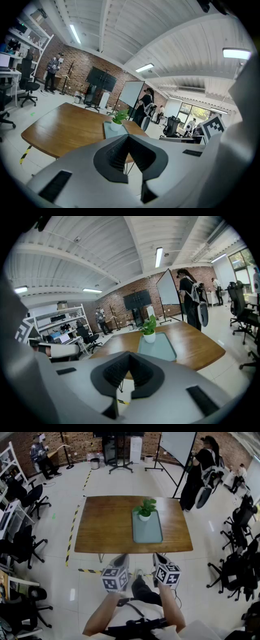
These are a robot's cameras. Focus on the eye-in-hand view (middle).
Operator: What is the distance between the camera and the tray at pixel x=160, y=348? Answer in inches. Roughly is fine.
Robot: 15 inches
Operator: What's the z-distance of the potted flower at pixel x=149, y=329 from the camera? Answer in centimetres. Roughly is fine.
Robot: 47 centimetres
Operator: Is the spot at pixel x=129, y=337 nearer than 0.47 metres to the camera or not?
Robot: no
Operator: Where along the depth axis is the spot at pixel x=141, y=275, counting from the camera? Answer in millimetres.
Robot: 3053 millimetres
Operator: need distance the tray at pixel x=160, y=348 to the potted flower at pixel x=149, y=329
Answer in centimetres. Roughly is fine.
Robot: 17 centimetres
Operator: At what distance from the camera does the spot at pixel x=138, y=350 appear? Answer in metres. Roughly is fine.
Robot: 0.42 metres
